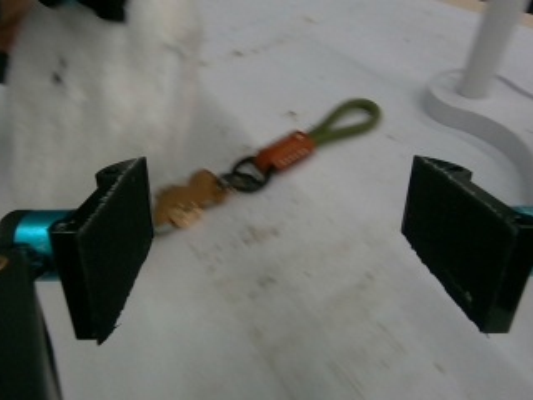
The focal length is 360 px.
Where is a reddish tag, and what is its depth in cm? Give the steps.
Pixel: (292, 147)
Edge pixels: (257, 166), (311, 139)
Size in pixels = √((311 - 257)² + (166 - 139)²) = 60 px
Physical size ≈ 4.1 cm
Depth = focal length · physical size / size in pixels = 360 · 4.1 / 60 = 24.6 cm
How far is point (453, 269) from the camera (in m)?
0.087
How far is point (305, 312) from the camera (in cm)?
17.1
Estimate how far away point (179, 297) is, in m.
0.184
